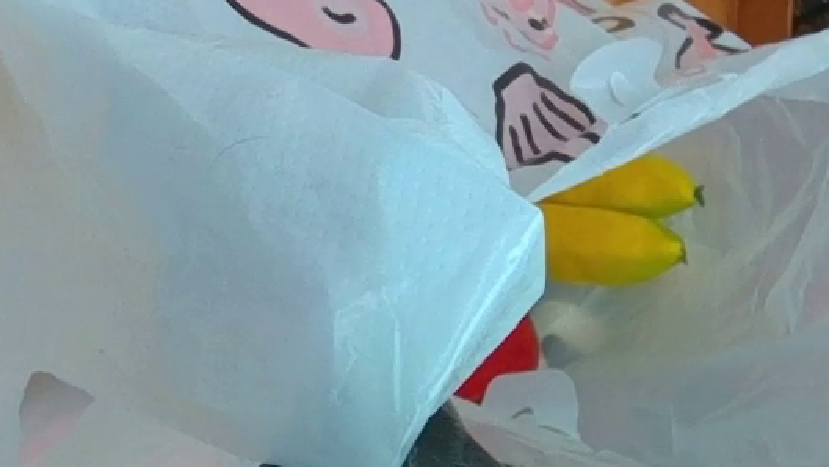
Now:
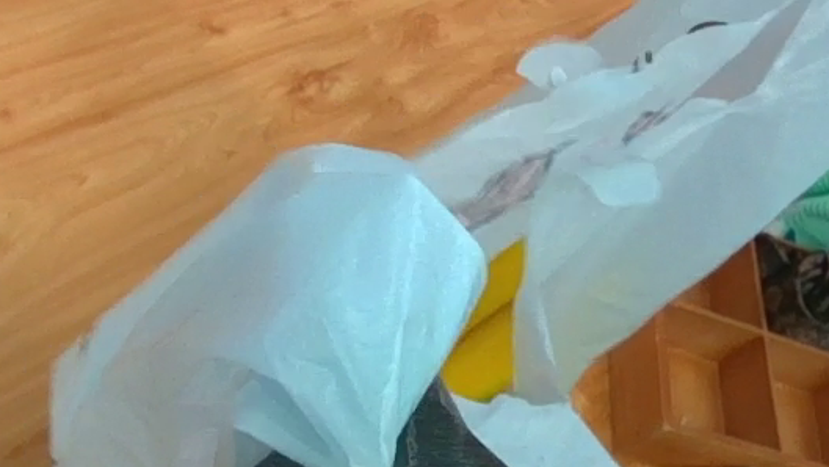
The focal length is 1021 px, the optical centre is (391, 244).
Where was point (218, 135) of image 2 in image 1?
out of view
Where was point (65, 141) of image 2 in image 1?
out of view
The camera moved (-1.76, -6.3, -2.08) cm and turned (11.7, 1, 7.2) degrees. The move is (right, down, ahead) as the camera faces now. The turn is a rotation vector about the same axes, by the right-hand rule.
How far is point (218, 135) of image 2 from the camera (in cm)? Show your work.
Same point in image 1: out of view, so can't triangulate
Estimated depth ≈ 59.6 cm
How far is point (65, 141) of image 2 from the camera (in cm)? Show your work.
Same point in image 1: out of view, so can't triangulate
Estimated depth ≈ 54.9 cm
